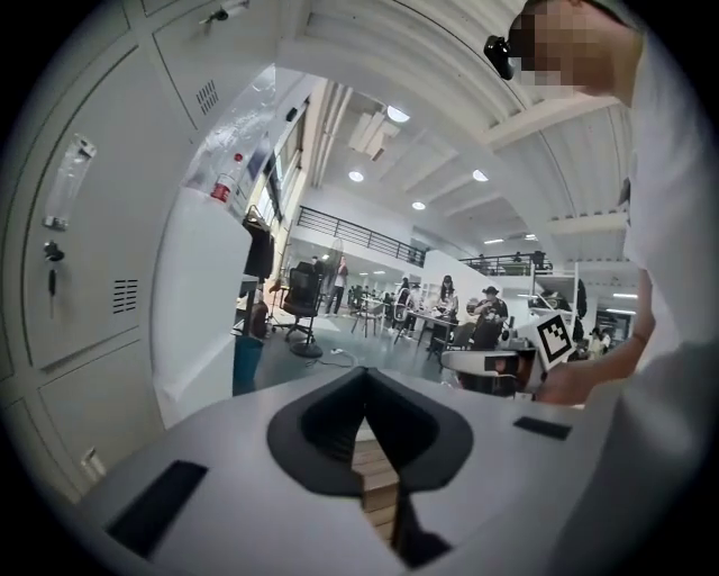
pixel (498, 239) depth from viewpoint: 530cm
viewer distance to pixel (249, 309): 137cm
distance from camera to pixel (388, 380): 9cm
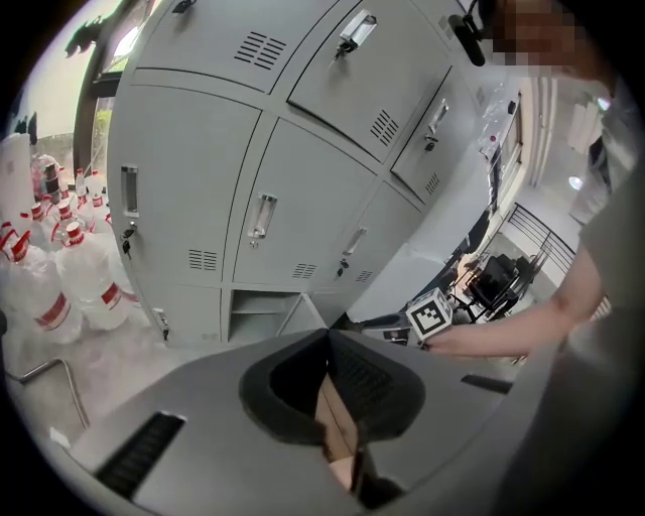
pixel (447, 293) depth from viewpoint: 193cm
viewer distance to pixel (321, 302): 65cm
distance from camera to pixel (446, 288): 183cm
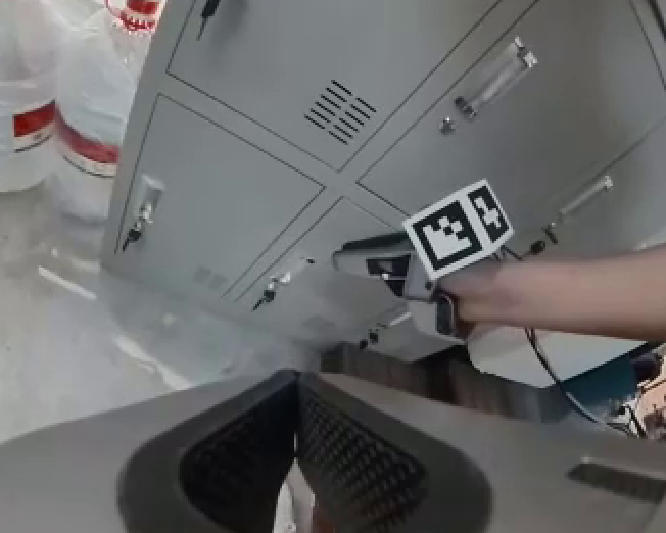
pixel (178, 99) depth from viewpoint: 32cm
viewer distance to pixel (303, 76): 31cm
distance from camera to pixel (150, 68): 28cm
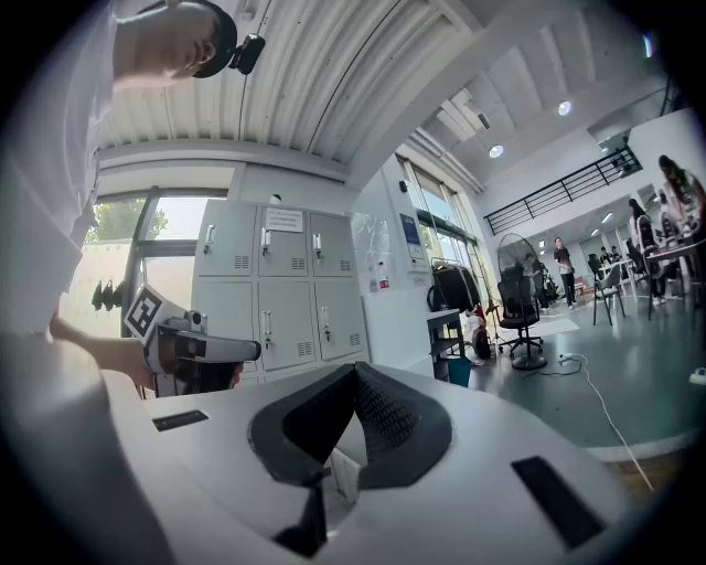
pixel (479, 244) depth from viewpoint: 456cm
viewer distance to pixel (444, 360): 172cm
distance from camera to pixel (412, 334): 109cm
